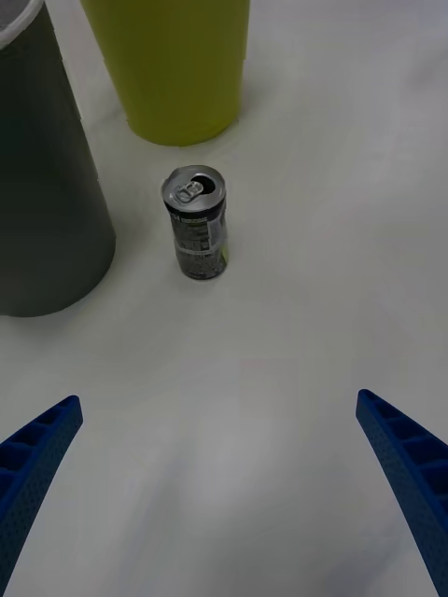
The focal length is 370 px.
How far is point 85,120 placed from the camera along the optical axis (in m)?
0.506

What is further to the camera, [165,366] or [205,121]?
[205,121]

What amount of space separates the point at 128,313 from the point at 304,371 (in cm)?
17.6

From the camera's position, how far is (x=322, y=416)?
306 mm

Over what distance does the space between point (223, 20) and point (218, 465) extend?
414mm

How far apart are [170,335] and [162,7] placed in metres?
0.297

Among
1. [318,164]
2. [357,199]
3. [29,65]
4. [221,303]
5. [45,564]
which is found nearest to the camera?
[29,65]

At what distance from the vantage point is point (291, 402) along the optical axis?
1.026 ft

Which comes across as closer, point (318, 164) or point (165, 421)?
point (165, 421)

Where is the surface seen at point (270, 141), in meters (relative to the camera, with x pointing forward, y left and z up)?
(0.471, -0.061, 0.205)

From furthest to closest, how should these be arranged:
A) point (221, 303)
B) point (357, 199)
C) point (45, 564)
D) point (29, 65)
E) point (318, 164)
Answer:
point (318, 164) → point (357, 199) → point (221, 303) → point (45, 564) → point (29, 65)

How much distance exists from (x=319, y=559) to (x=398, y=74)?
0.614m

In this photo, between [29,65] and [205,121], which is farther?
[205,121]

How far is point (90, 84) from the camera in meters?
0.547

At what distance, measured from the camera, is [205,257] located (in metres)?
0.337

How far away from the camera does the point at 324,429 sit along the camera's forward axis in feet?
0.989

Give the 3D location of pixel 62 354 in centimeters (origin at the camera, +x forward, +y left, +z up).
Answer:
(34.2, 15.0, -5.0)

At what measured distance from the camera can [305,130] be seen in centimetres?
47.9

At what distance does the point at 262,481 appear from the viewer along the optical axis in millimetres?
285

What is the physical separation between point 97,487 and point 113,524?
3.0 centimetres

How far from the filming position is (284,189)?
430 millimetres

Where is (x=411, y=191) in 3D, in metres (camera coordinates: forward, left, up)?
(0.422, -0.218, 0.126)

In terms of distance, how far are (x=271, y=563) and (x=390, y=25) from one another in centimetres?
76.3
